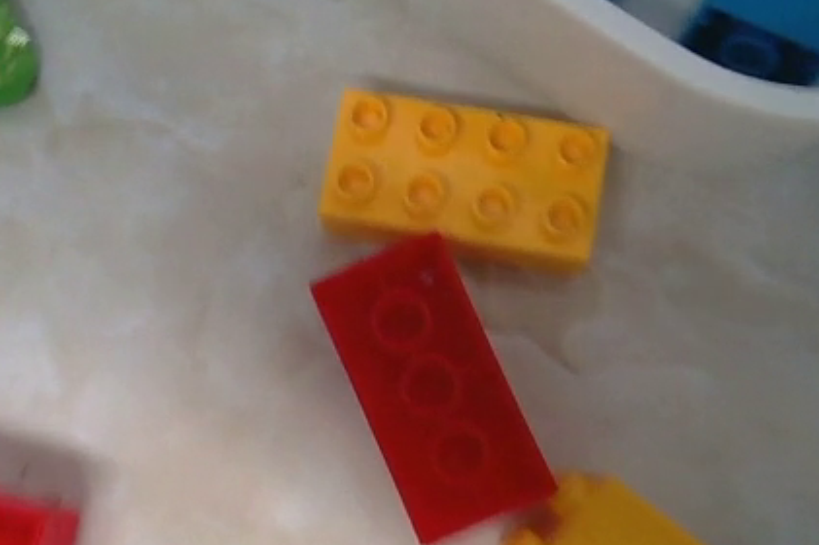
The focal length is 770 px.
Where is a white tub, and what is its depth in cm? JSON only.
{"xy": [602, 59], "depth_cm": 14.5}
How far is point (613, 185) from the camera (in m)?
0.195
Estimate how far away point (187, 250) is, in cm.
19.8
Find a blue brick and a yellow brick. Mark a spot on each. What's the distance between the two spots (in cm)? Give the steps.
Blue brick: pixel (779, 16), depth ≈ 16.4 cm
Yellow brick: pixel (502, 181), depth ≈ 17.6 cm
Offset in the image plane ≈ 6.7 cm
Depth offset = 17.6 - 16.4 = 1.2 cm
Distance = sqrt(offset in the image plane^2 + depth offset^2) = sqrt(6.7^2 + 1.2^2) = 6.8 cm
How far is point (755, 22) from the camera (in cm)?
16.5
